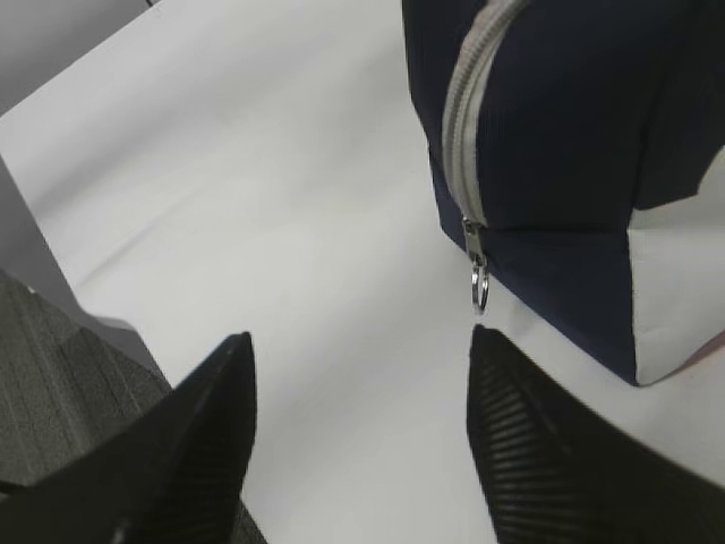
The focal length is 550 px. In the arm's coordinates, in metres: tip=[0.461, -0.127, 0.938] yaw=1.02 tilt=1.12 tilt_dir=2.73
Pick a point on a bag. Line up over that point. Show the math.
Bag: pixel (572, 116)
Going straight down, the gripper lands at: (462, 535)
Offset right in the picture: about 0.062 m
Offset up in the picture: about 0.072 m
Picture right, in the arm's axes = (cos(yaw), sin(yaw)) = (cos(1.02), sin(1.02)) = (0.523, 0.852)
Picture up, in the arm's axes = (-sin(yaw), cos(yaw)) = (-0.852, 0.523)
Move = offset right * picture right + offset up * picture up = 0.062 * (0.523, 0.852) + 0.072 * (-0.852, 0.523) = (-0.029, 0.090) m
Goal = tip + move = (0.461, -0.127) + (-0.029, 0.090) = (0.432, -0.037) m
Length of the move = sqrt((-0.029)^2 + 0.090^2) = 0.095 m
Lined up to begin with (within 0.02 m)? 0.095 >= 0.02, so no
